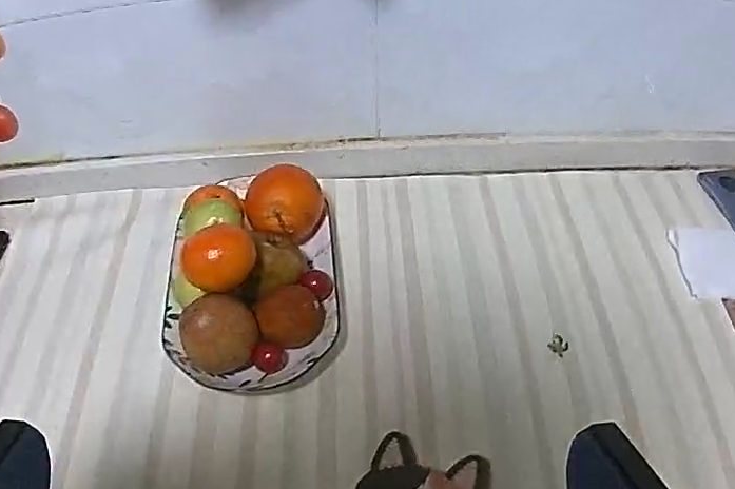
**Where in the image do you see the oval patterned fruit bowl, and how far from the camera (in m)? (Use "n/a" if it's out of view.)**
[327, 339], 0.549m

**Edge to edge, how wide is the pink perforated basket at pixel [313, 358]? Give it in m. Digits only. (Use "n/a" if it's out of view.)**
n/a

